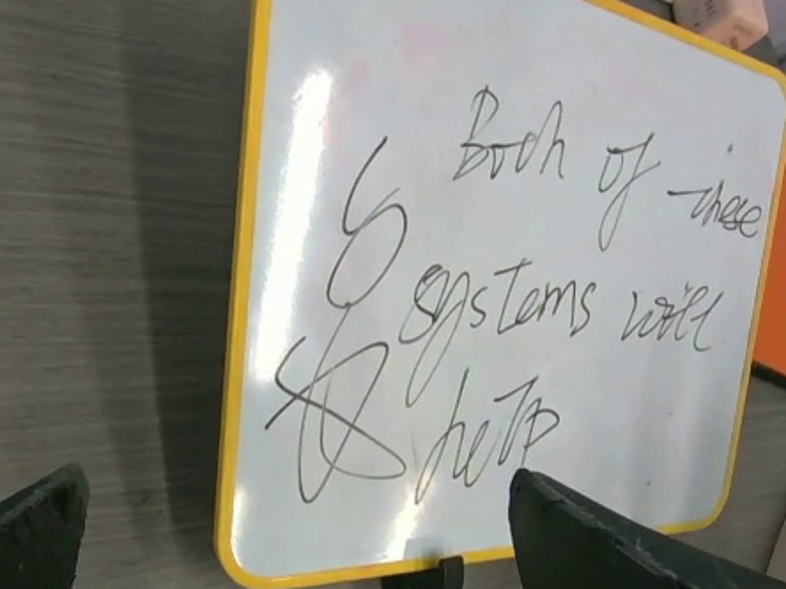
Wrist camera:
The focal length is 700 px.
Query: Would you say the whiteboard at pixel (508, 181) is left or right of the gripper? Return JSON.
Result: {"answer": "right"}
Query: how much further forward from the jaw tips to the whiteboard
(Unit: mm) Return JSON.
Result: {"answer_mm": 197}
